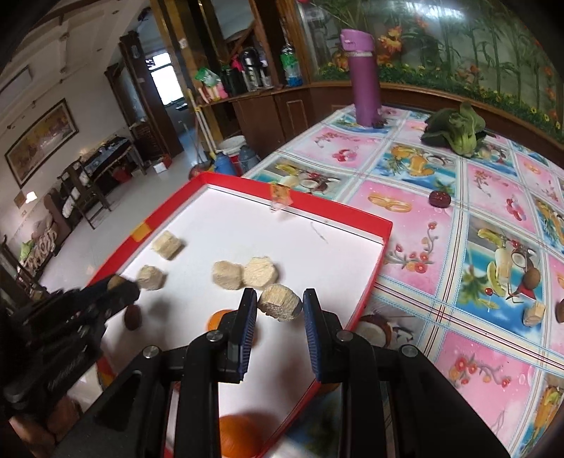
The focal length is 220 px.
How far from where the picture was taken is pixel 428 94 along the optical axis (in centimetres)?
72.4

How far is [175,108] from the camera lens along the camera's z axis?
347.3 centimetres

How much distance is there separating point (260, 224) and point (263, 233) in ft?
0.05

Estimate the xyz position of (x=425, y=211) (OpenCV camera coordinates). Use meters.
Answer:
(0.162, -0.030, 0.200)

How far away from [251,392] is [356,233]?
0.16 m

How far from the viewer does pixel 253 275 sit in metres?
0.17

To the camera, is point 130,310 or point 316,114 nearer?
point 130,310

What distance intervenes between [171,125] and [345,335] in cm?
378.6

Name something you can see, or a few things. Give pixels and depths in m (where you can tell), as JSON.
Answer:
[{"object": "flowered tablecloth", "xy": [458, 226], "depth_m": 0.174}, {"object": "purple flask", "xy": [362, 78], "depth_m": 0.321}, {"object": "pale sugarcane chunk", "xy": [280, 302], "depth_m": 0.111}, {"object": "dark red fruit", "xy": [133, 317], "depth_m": 0.165}, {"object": "leafy green vegetable", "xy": [455, 132]}, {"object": "brown fruit", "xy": [531, 277]}]

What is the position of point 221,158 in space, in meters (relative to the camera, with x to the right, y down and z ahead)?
(-0.436, -0.606, 1.530)

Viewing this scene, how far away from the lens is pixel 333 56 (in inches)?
37.28

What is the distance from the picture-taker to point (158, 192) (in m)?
2.24

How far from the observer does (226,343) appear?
2.94 inches

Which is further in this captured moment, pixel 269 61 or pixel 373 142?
pixel 269 61

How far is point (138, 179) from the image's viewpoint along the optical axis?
289.9 centimetres

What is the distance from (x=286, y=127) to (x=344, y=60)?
2.023ft

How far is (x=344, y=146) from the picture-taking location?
13.42 inches

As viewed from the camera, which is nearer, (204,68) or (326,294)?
(326,294)
